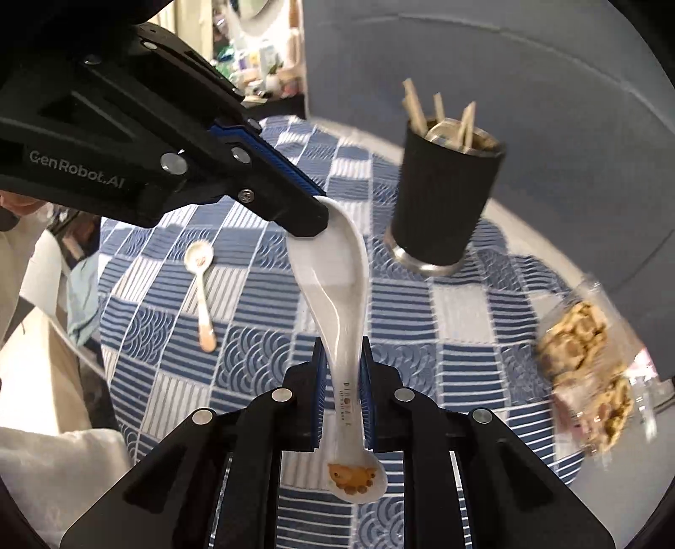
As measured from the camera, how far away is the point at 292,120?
64.3 cm

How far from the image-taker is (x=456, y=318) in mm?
266

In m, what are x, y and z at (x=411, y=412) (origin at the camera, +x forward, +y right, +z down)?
(0.068, 0.022, 0.039)

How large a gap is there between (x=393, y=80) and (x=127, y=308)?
2.047 feet

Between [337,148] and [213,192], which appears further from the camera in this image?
[337,148]

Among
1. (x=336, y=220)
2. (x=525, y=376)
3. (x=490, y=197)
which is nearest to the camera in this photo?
(x=336, y=220)

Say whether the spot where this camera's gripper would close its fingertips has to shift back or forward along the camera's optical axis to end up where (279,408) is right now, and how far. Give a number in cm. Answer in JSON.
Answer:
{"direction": "back", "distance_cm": 5.6}

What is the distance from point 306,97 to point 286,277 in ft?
2.255

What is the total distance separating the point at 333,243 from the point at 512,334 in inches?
10.31

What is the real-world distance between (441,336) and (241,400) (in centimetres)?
21.0

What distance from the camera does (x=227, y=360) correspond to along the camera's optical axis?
24.0 cm

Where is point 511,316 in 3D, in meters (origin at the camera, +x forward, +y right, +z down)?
(0.264, 0.214, 0.045)

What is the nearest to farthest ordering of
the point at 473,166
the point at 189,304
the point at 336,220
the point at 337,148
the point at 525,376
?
the point at 336,220
the point at 473,166
the point at 525,376
the point at 189,304
the point at 337,148

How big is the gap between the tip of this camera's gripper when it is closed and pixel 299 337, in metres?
0.135

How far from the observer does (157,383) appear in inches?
8.49

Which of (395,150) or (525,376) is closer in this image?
(525,376)

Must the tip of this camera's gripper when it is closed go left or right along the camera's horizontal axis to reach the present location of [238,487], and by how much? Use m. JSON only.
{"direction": "left", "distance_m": 0.023}

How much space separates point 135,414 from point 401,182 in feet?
1.280

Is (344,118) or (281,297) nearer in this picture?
(281,297)

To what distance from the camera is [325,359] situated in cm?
10.8

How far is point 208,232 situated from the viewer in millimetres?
358

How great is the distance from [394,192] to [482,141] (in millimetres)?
197

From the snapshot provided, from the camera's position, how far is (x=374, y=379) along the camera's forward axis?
0.087m

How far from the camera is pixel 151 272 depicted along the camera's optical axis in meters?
0.311

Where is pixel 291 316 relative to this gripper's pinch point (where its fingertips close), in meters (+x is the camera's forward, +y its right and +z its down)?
(0.142, -0.048, 0.003)

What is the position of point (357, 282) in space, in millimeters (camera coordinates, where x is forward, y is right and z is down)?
(113, 9, 1)

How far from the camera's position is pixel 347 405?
103 millimetres
